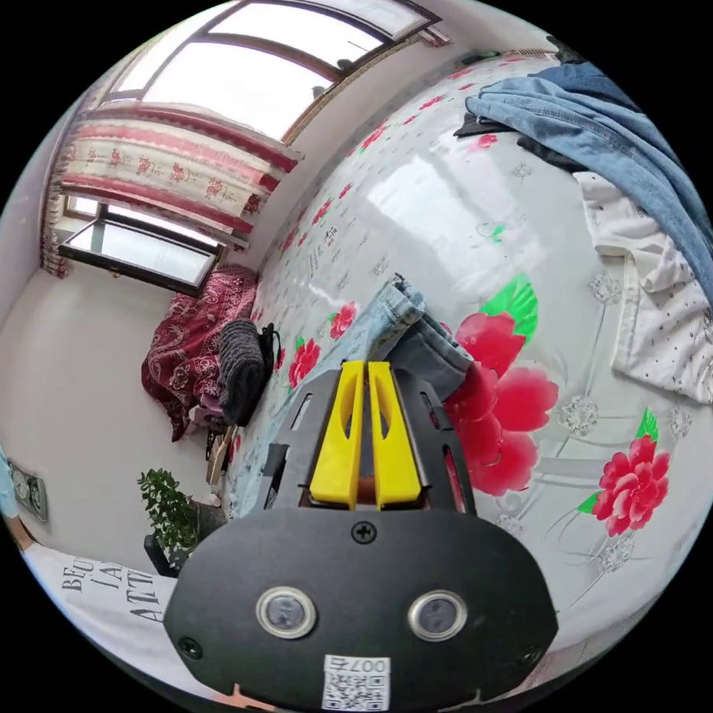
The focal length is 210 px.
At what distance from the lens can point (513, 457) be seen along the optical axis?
14.8 centimetres

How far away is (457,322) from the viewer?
239mm

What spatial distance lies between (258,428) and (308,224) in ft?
3.31

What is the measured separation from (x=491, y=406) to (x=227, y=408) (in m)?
0.87

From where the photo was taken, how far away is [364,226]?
512 millimetres

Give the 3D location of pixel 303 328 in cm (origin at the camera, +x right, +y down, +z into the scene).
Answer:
(-15.3, -8.2, 60.0)

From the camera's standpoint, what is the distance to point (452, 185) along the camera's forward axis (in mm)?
303

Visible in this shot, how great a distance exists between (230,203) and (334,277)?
4.635 feet

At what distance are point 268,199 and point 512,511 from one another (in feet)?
6.14

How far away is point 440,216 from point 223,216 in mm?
1661

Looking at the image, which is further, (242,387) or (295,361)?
(242,387)

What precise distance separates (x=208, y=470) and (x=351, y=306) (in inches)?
50.69

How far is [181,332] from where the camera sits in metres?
1.16

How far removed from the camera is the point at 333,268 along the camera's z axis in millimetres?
565

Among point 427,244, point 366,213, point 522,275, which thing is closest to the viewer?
point 522,275

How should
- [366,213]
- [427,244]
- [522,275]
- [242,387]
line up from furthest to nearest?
[242,387] → [366,213] → [427,244] → [522,275]

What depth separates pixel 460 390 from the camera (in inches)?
8.34

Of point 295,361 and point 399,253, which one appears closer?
point 399,253

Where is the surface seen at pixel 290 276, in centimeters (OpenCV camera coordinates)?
(-30.1, -36.6, 91.4)

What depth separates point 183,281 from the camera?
1229mm

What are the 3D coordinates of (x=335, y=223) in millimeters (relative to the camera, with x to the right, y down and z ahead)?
(-74, -483, 692)

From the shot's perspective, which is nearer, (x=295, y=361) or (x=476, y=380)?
(x=476, y=380)

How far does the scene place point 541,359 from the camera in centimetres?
15.3
